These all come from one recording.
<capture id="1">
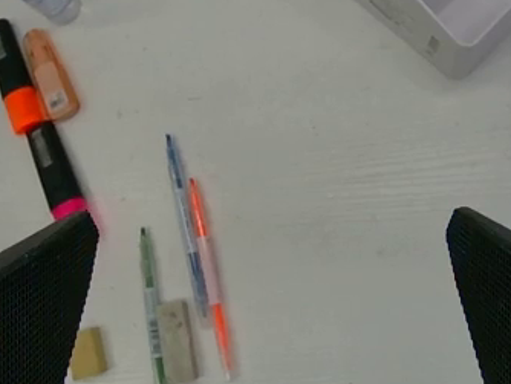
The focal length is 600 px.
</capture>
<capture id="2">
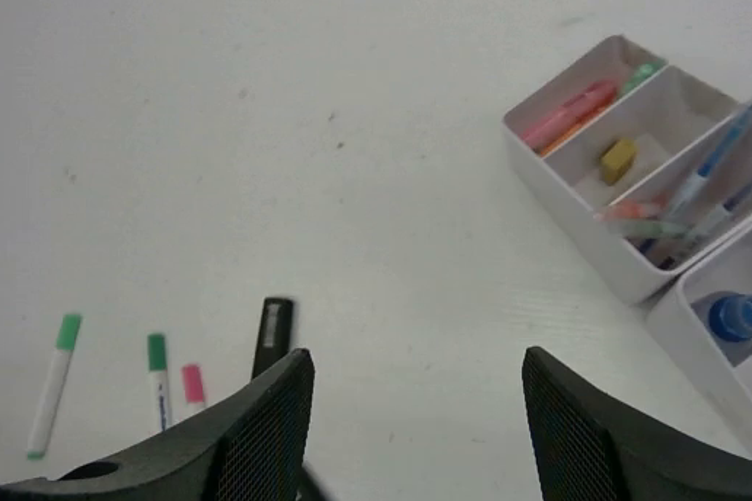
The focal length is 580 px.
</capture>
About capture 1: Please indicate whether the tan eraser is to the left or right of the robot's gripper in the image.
left

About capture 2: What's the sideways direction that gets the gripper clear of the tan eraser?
left

